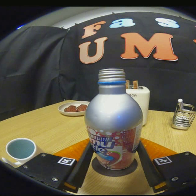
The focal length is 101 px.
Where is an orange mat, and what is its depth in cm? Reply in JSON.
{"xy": [159, 150], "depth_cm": 10.0}
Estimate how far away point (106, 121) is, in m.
0.092
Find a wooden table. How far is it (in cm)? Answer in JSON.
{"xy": [48, 128], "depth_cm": 33.2}
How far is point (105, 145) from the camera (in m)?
0.101
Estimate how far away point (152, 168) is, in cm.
6.7
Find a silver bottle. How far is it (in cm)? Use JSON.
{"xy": [113, 125], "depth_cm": 9.1}
